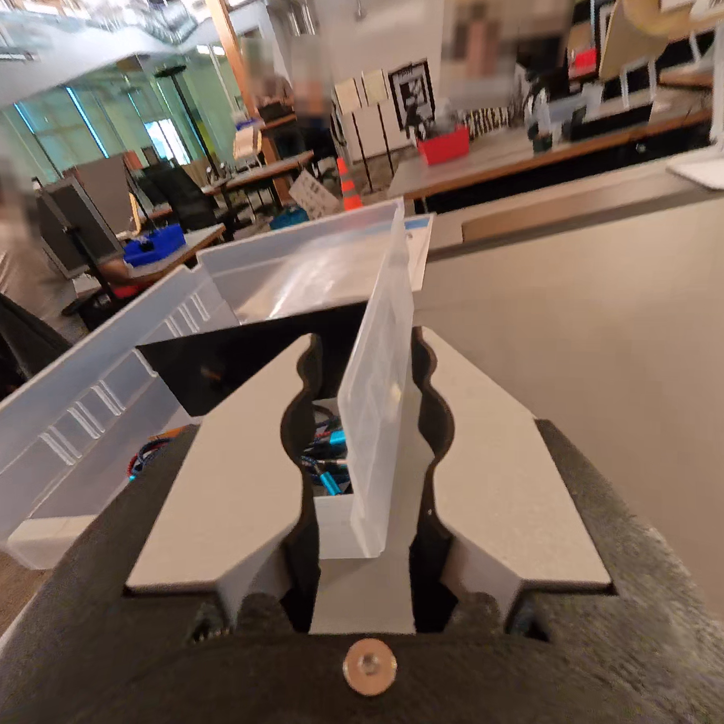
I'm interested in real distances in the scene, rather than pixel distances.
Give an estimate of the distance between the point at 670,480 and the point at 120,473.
about 326 mm
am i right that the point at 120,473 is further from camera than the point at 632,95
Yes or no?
no
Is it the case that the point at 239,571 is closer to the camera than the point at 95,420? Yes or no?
yes
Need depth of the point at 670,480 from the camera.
about 193 mm
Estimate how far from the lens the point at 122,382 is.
about 310 mm
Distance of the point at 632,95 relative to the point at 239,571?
about 2260 mm
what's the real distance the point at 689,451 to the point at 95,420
about 347 mm
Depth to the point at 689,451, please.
about 203 mm
